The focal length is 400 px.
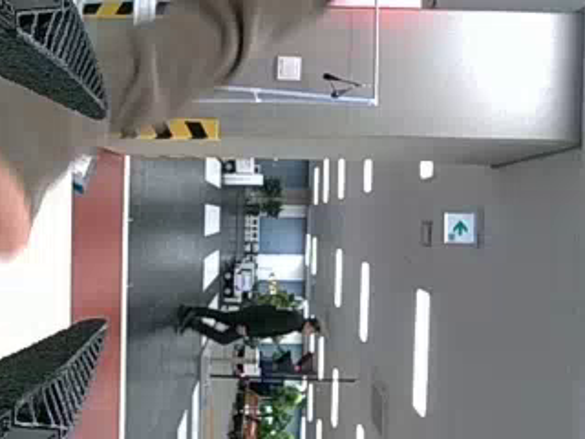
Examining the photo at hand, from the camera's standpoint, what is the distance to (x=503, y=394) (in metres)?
2.754

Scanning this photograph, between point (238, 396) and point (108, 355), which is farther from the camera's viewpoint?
point (238, 396)

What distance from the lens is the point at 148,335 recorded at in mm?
3605

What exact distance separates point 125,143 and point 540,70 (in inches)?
89.48

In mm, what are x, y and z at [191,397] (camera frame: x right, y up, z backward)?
(-1457, -2555, -5574)

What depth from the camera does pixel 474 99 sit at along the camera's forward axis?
6.881 ft

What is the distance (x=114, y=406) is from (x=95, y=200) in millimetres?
1531

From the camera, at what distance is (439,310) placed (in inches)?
148.49

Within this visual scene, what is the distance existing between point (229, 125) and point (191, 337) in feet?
13.907

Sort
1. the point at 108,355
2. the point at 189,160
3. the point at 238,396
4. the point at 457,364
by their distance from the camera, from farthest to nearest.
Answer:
1. the point at 238,396
2. the point at 189,160
3. the point at 457,364
4. the point at 108,355

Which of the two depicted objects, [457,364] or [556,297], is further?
[457,364]

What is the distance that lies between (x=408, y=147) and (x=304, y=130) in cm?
68.9

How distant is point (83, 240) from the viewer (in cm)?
222.5

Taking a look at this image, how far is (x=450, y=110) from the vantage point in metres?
2.091

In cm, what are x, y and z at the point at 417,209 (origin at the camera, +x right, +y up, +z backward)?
(134.1, 11.0, -436.8)

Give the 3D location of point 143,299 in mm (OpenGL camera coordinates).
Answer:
(-1316, -702, -3409)

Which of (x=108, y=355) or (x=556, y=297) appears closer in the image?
(x=556, y=297)

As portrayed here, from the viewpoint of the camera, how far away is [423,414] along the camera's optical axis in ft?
13.172

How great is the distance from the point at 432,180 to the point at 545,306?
1.845m

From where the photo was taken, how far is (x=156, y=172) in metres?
3.667

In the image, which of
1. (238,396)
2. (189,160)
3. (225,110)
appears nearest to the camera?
(225,110)

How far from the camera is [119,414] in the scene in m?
2.886

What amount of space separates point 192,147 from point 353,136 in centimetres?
95.6
